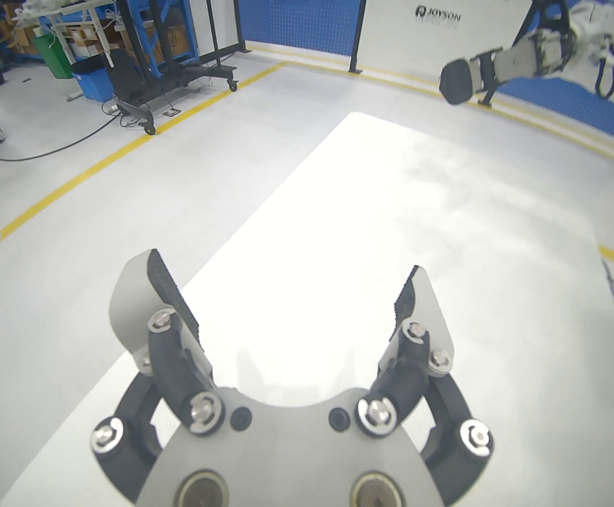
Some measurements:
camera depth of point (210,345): 9.9 inches.
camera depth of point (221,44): 101.7 inches.
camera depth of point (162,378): 2.7 inches.
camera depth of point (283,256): 12.9 inches.
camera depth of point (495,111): 84.2 inches.
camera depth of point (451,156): 19.9 inches.
